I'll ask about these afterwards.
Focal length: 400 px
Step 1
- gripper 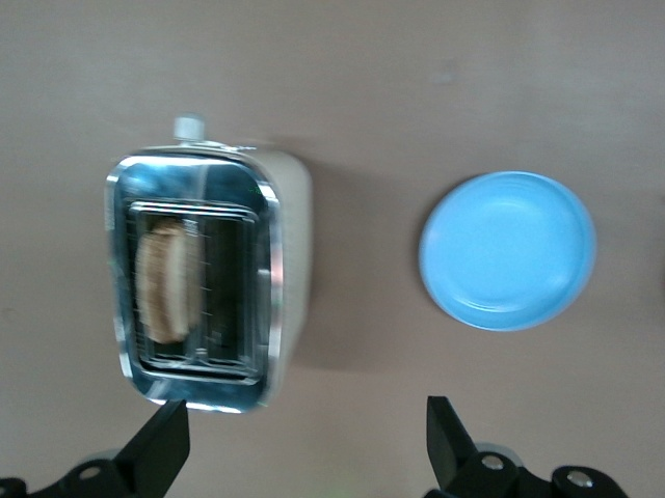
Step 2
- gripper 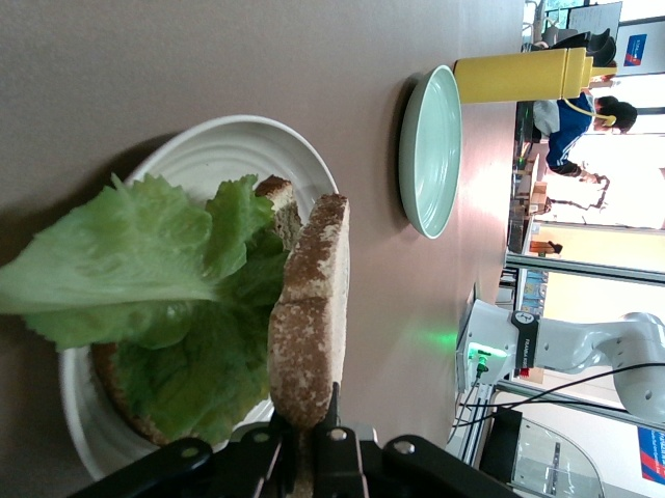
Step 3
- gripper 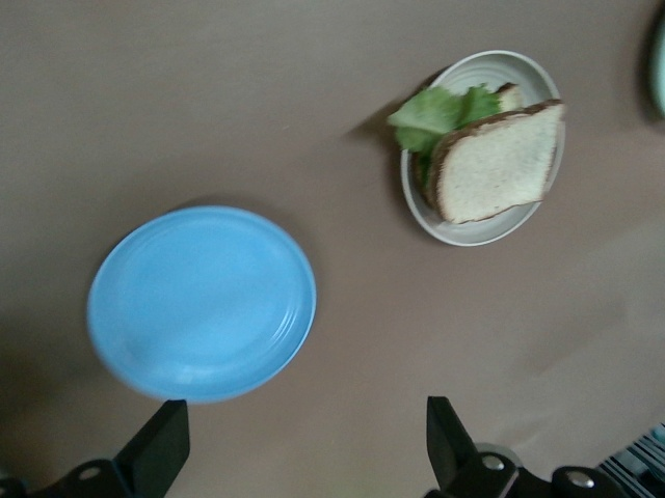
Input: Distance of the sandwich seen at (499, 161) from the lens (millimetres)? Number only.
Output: 388
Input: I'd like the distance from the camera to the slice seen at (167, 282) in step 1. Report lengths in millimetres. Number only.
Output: 314
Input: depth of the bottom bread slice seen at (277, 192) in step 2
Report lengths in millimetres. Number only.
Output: 230
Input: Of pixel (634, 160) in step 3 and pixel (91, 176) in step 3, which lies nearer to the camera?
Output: pixel (91, 176) in step 3
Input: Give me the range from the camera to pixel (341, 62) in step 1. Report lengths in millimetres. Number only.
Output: 465
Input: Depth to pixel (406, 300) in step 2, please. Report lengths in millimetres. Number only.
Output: 521
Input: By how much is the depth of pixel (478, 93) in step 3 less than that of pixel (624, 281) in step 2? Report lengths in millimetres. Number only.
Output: 921
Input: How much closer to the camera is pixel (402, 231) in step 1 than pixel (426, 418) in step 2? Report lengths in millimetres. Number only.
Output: 189
